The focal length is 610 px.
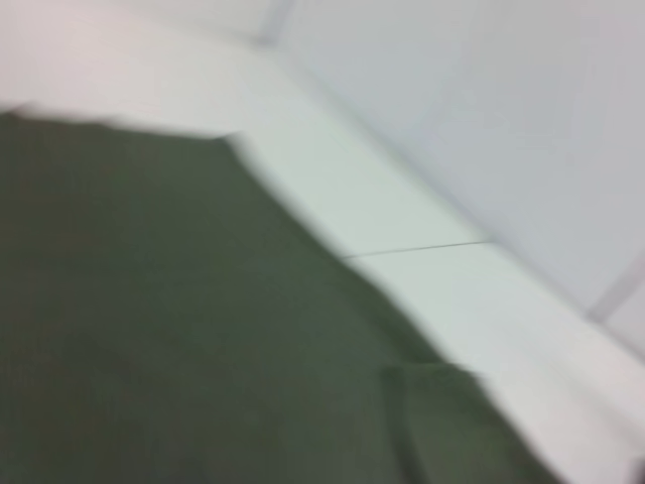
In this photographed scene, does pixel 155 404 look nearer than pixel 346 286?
Yes

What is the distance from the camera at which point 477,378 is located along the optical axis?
1.735 feet

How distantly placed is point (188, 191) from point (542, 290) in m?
0.47

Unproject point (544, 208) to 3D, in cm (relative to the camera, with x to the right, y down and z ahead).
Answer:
(30.8, -5.0, 83.0)

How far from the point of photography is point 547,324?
27.62 inches

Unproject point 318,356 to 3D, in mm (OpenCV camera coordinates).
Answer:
(3, 82, 454)

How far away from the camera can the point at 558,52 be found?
2.657ft

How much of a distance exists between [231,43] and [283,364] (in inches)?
28.97

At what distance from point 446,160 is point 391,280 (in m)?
0.38

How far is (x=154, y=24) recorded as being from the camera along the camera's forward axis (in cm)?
90.3

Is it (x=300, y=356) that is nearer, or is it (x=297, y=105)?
(x=300, y=356)

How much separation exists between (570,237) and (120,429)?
660 millimetres

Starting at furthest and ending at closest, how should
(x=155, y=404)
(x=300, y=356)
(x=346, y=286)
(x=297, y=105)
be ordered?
(x=297, y=105)
(x=346, y=286)
(x=300, y=356)
(x=155, y=404)

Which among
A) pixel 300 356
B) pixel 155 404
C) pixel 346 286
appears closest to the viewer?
pixel 155 404

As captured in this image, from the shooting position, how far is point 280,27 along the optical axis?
111.0 centimetres

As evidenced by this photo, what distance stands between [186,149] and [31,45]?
201 mm

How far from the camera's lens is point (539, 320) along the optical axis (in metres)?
0.70

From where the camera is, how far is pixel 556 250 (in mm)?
822

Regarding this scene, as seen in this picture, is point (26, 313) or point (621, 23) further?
point (621, 23)

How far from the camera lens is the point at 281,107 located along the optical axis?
2.920 feet

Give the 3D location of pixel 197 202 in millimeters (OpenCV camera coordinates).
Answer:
(-107, -39, 556)

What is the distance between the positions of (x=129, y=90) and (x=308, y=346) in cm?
38.9

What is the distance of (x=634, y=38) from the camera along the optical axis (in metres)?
0.75
